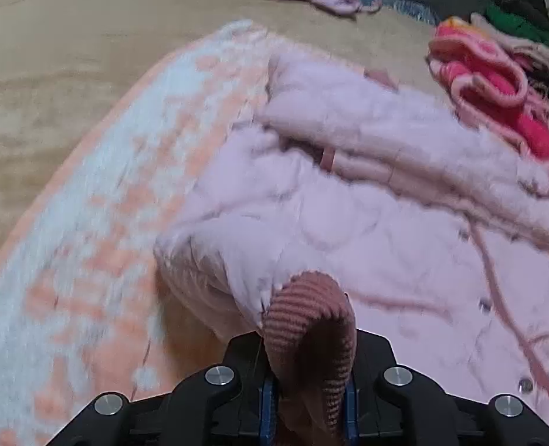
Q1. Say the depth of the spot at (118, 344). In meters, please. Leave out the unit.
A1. 0.220

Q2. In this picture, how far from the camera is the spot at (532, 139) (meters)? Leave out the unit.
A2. 0.680

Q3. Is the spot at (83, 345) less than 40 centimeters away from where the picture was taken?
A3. Yes

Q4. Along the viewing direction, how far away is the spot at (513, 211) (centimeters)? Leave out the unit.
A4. 38.0

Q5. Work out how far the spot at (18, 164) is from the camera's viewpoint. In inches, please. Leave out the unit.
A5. 11.9

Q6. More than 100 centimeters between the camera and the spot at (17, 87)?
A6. No

